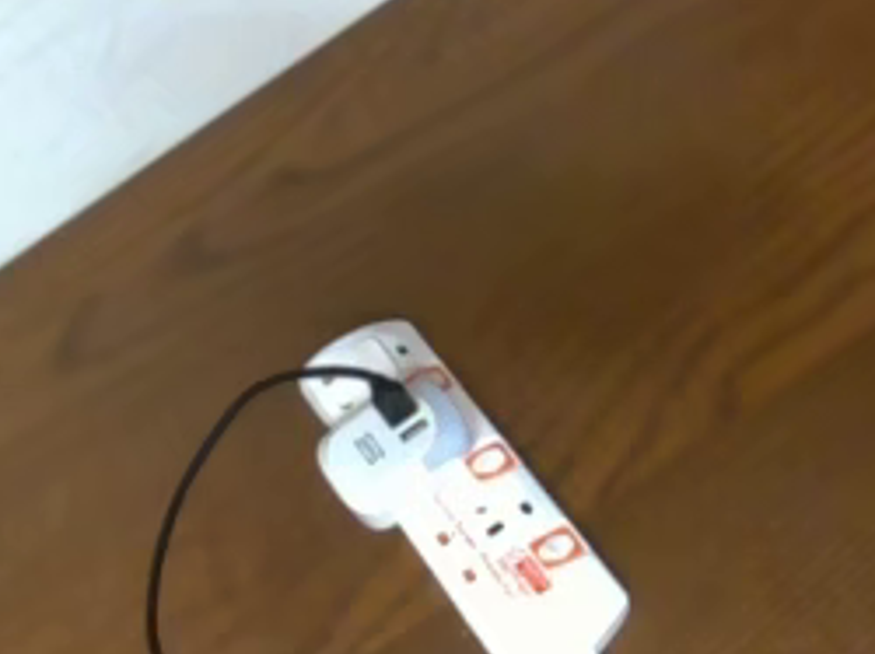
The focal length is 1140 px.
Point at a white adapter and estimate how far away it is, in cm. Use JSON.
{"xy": [428, 477], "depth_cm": 53.0}
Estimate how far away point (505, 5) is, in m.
0.684
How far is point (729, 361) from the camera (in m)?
0.552
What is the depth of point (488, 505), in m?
0.537
